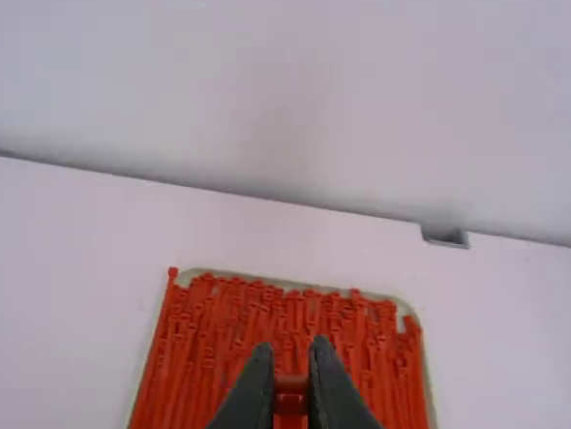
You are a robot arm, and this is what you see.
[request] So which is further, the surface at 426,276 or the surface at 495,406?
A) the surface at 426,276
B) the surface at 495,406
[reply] A
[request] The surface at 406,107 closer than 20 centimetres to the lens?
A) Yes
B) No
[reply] B
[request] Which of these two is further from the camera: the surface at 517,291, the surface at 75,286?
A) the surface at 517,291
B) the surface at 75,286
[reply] A
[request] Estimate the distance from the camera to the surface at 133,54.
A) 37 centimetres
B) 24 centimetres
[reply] A
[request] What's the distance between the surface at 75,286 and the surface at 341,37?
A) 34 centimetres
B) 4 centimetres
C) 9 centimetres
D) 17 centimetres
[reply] A
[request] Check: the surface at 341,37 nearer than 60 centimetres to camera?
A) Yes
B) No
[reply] A
